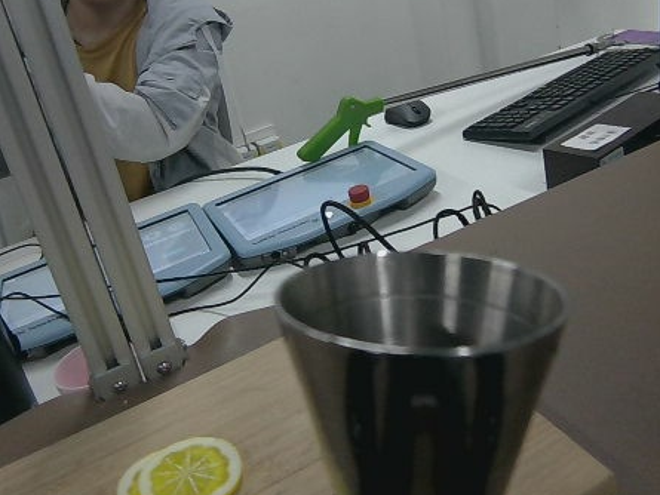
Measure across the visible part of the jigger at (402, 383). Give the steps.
True span ≈ 5.8 cm
Edge pixels: (301, 383), (542, 383)
Apparent span = 542 - 301 = 241 px
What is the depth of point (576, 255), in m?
0.565
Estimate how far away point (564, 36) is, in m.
2.256
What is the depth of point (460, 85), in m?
1.246
